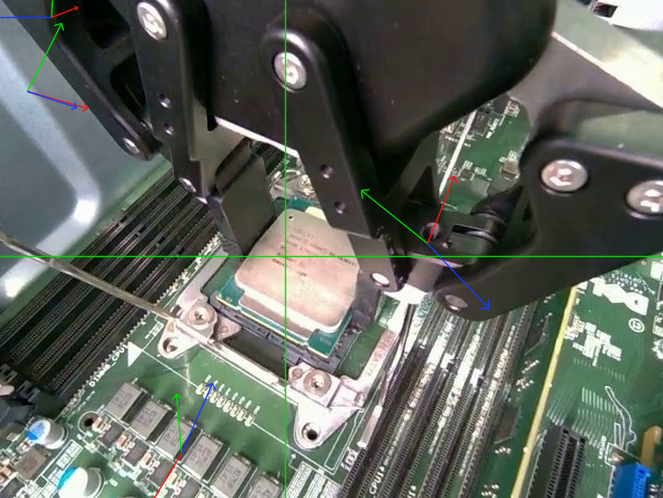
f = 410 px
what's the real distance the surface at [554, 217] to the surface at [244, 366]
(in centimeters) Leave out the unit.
10.1

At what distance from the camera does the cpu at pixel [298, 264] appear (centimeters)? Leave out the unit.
14.5

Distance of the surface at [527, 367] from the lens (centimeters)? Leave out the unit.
12.0

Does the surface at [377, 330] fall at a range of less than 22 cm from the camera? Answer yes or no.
Yes.

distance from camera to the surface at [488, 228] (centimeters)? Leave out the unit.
10.2

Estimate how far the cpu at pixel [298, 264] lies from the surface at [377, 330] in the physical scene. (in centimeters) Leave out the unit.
3.6

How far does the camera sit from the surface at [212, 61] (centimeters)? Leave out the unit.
7.8

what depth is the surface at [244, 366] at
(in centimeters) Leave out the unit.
13.3

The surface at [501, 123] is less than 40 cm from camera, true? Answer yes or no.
Yes.

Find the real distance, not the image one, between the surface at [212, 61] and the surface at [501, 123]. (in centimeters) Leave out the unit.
16.7

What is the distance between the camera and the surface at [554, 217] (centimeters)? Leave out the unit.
7.0

